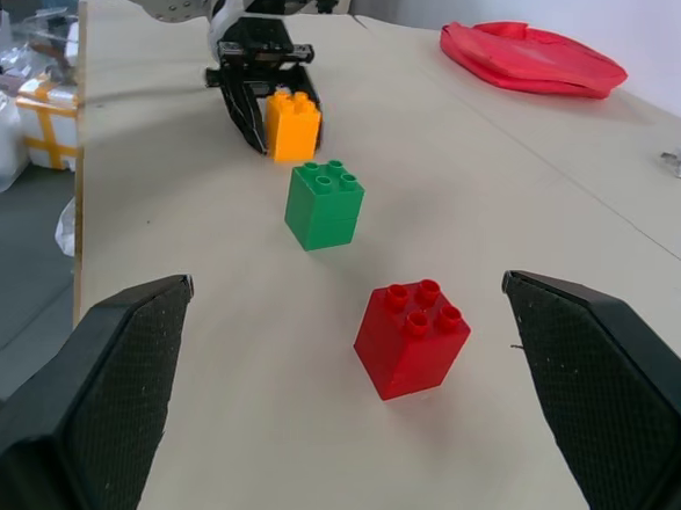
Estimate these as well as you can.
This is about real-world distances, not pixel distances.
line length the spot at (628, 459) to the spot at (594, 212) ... 36.2 cm
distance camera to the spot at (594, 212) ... 37.9 cm
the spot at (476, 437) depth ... 19.0 cm
